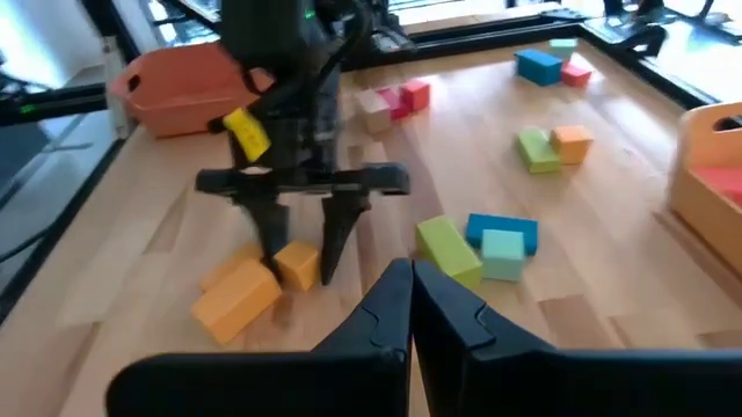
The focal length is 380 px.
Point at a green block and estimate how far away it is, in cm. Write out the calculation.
Pixel: (442, 243)
Edge pixels: (424, 221), (477, 285)
Apparent size = sqrt((477 - 424)^2 + (285 - 221)^2) = 83 px
Physical size ≈ 6.6 cm
Distance = focal length * physical size / apparent size = 380 * 6.6 / 83 = 30.2 cm
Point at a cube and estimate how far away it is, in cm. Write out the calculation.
Pixel: (503, 254)
Edge pixels: (500, 280), (505, 231)
Apparent size = sqrt((505 - 500)^2 + (280 - 231)^2) = 49 px
Physical size ≈ 3.8 cm
Distance = focal length * physical size / apparent size = 380 * 3.8 / 49 = 29.5 cm
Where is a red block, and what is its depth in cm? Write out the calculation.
Pixel: (575, 75)
Edge pixels: (561, 71), (588, 81)
Apparent size = sqrt((588 - 561)^2 + (81 - 71)^2) = 29 px
Physical size ≈ 3.8 cm
Distance = focal length * physical size / apparent size = 380 * 3.8 / 29 = 49.8 cm
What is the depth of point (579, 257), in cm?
31.0
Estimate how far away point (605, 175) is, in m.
0.378
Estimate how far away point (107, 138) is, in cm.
53.7
